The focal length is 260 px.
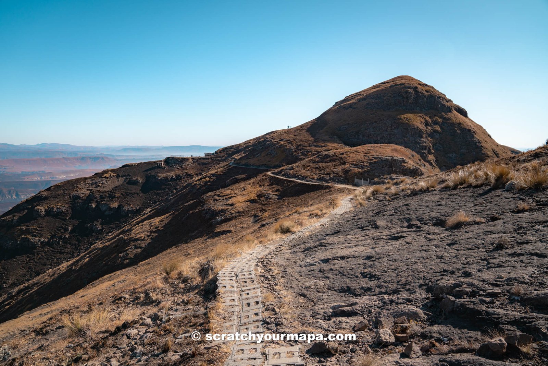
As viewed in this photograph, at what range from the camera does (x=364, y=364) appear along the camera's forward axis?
396 centimetres

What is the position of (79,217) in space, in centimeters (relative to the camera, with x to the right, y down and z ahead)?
(-4685, 834, 6347)

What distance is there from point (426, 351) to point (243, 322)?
3.99 metres

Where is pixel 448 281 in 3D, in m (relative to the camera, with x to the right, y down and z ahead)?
(3.62, 2.03, 5.45)

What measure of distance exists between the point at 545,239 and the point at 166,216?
46499 millimetres

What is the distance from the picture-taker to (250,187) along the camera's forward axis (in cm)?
4400

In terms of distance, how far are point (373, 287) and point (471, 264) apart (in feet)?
7.07

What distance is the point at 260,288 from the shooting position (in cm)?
823

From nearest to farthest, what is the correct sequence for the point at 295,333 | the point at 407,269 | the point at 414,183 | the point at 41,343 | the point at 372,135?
1. the point at 295,333
2. the point at 407,269
3. the point at 41,343
4. the point at 414,183
5. the point at 372,135

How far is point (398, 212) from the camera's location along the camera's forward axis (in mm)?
12133

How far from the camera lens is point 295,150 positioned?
198 feet

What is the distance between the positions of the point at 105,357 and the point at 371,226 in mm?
10142

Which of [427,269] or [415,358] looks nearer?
[415,358]

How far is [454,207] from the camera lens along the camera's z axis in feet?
32.4

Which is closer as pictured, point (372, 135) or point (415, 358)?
point (415, 358)

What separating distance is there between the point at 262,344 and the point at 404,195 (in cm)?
1306

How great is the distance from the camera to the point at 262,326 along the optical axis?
6.06 m

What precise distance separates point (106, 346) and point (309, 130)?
239ft

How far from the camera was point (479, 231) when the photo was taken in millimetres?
7227

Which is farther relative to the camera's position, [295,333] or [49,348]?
[49,348]

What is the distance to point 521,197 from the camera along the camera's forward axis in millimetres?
8195

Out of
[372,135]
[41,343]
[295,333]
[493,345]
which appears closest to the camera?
[493,345]

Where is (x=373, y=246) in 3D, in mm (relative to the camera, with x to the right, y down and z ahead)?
(3501, 2210, 9234)
